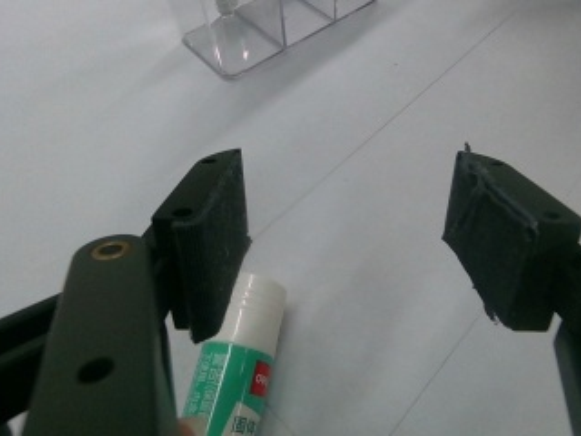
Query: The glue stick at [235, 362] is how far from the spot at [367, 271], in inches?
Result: 2.6
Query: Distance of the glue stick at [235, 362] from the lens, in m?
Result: 0.128
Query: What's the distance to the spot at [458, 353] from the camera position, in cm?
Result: 14.4
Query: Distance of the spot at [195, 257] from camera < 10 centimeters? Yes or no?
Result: yes
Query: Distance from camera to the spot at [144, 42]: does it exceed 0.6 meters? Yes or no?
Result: no
